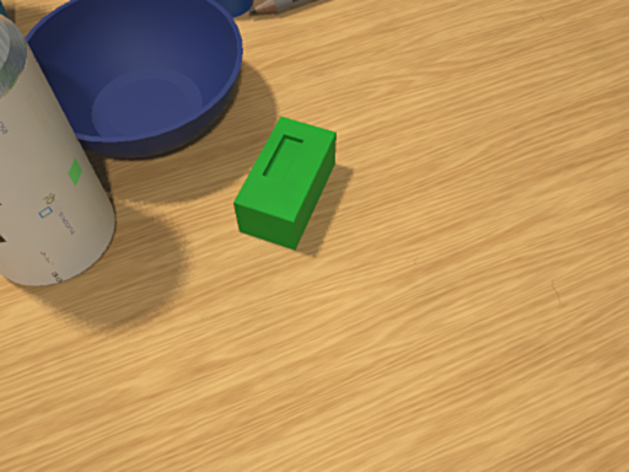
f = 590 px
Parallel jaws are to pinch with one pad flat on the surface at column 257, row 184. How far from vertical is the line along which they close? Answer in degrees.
0°
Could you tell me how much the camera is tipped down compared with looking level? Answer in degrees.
59°
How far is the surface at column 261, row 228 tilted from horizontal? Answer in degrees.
90°
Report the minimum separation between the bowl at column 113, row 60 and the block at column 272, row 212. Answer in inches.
1.1 inches
